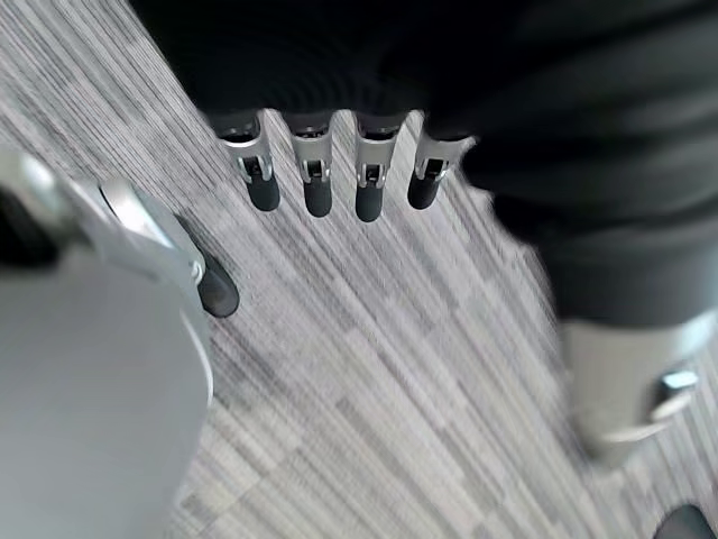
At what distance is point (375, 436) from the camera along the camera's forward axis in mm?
735

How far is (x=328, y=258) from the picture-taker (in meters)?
0.655

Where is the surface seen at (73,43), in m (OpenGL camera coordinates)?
(-0.426, 0.358, -0.508)

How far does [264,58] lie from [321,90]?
0.012 meters

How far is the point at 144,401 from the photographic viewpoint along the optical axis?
167 mm

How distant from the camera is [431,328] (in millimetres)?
739

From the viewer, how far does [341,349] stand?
2.252 ft

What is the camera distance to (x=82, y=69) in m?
0.515

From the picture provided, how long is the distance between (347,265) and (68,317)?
545mm

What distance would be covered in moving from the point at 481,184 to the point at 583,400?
0.095 meters

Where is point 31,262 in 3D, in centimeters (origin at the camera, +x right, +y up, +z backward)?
(-11.1, 0.9, -11.7)

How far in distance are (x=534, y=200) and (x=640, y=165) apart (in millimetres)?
17

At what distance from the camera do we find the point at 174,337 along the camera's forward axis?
193mm

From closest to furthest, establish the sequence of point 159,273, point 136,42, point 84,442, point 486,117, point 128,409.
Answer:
1. point 486,117
2. point 84,442
3. point 128,409
4. point 159,273
5. point 136,42

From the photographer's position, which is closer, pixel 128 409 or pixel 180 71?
pixel 180 71

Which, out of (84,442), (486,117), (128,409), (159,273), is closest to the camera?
(486,117)

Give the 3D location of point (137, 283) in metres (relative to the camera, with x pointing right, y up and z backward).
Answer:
(-0.109, 0.003, -0.169)

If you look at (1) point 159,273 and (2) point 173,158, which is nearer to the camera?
(1) point 159,273

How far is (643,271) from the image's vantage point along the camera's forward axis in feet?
0.265

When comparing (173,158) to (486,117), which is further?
(173,158)

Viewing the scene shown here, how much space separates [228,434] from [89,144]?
51.9cm

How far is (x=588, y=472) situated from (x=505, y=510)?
0.859 feet

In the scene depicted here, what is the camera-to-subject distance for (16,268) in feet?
0.371
